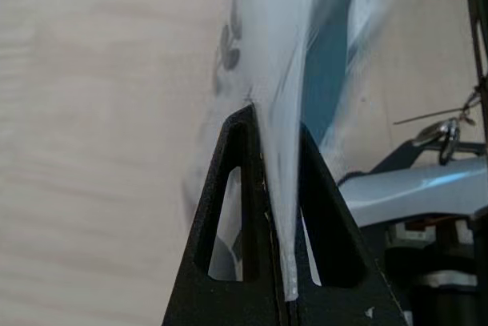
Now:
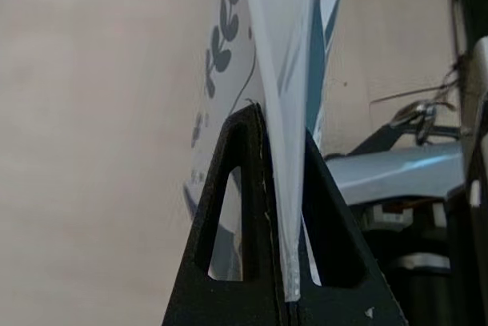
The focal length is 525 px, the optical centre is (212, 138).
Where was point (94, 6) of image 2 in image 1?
[131, 47]
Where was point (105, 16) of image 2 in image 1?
[142, 58]
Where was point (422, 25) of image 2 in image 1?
[438, 39]
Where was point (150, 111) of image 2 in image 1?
[189, 152]
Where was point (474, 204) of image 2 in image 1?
out of view
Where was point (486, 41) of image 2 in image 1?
out of view
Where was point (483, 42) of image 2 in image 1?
out of view
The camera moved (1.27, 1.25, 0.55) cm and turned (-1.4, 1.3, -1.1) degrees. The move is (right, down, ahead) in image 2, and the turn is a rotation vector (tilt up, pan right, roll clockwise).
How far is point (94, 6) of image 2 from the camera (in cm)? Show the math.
Same point in image 1: (131, 47)
Lens distortion: small
Corrected for the turn = (131, 47) rotated by (1.4, -1.3, 1.1) degrees = (120, 32)
Parallax in x = 120 - 94 = 26 px
Pixels from centre = 120 - 212 = -92 px
Depth = (focal length · move right - pixels from centre · move ahead) / parallax = (525 · 1.27 - (-92) · 0.55) / 26 = (666.75 - (-50.6)) / 26 = 717.35 / 26 = 27.6 cm
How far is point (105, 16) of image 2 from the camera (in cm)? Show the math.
Same point in image 1: (142, 58)
Lens distortion: small
Corrected for the turn = (142, 58) rotated by (1.4, -1.3, 1.1) degrees = (131, 43)
Parallax in y = 43 - 16 = 27 px
Pixels from centre = 43 - 138 = -95 px
Depth = (focal length · move down - pixels from centre · move ahead) / parallax = (525 · 1.25 - (-95) · 0.55) / 27 = (656.25 - (-52.25)) / 27 = 708.5 / 27 = 26.2 cm
